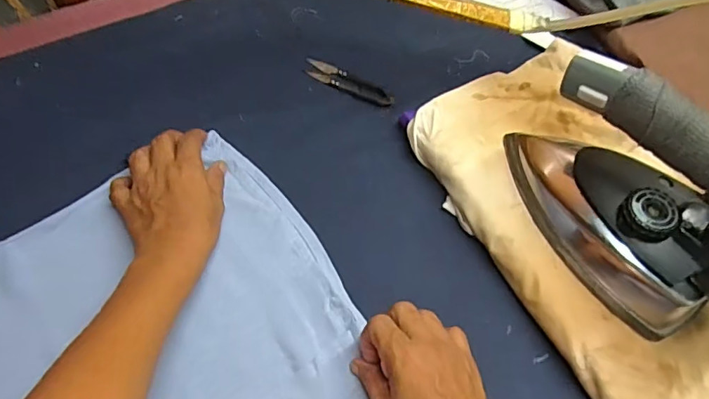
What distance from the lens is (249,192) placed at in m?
0.45

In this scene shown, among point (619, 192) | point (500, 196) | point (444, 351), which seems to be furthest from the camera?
point (500, 196)

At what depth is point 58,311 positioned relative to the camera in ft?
1.29

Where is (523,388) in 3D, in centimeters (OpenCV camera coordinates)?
(13.0, 14.6, 39.6)

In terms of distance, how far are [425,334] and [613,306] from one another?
150mm

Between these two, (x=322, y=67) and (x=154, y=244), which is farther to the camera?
(x=322, y=67)

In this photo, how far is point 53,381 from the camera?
0.868 ft

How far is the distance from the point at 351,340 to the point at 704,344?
0.27 meters

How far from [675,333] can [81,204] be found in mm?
485

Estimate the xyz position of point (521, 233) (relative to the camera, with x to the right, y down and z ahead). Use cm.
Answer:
(13.6, 2.8, 41.7)

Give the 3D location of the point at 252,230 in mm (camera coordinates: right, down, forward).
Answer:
(-87, 26, 436)

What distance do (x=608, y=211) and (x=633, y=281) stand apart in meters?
0.06

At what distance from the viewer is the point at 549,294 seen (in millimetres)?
396

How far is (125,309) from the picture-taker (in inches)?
12.62

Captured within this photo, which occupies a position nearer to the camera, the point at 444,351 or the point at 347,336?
the point at 444,351

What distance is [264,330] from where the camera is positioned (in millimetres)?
397

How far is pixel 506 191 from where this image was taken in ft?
1.42

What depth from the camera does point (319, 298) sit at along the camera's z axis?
41.0cm

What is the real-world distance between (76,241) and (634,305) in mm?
435

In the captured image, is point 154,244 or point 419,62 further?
point 419,62

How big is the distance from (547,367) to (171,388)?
0.28 meters

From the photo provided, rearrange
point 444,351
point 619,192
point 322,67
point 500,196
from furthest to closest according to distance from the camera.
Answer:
point 322,67 → point 500,196 → point 619,192 → point 444,351

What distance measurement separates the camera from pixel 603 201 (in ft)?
1.28
